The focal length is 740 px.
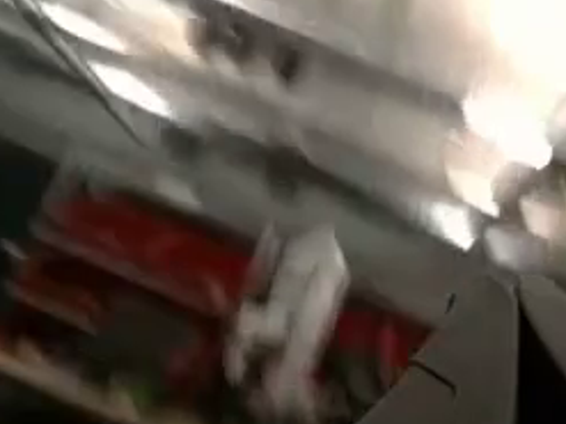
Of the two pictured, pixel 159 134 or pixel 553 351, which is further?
pixel 159 134

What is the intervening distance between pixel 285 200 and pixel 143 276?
30.40 inches

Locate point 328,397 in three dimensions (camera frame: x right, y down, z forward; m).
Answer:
(0.182, 0.697, 2.848)

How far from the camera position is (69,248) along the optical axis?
3.822 metres

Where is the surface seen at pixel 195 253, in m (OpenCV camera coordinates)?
(-0.401, 0.199, 3.822)

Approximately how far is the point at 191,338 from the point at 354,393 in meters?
0.874

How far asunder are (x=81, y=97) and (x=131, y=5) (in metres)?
0.984

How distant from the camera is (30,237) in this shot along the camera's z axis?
384.4cm

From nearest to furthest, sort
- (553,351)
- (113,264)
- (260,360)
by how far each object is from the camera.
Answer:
(553,351), (260,360), (113,264)

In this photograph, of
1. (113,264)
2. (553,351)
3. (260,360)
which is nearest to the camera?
(553,351)

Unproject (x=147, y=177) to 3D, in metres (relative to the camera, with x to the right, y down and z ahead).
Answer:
(-0.645, -0.175, 3.928)

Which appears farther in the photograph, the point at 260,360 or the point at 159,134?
the point at 159,134

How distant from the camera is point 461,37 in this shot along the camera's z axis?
2413mm

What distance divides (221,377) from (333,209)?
3.997 ft

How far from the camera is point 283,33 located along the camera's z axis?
2901 millimetres

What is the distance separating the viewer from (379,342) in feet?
12.411

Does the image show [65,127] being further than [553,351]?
Yes

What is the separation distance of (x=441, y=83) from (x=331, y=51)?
1.458 ft

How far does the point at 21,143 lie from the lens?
3946 millimetres

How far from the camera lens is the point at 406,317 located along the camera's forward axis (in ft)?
12.573

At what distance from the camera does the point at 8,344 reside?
3.120 m

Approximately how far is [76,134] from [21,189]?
1.189 ft

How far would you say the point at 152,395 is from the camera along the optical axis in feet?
10.106
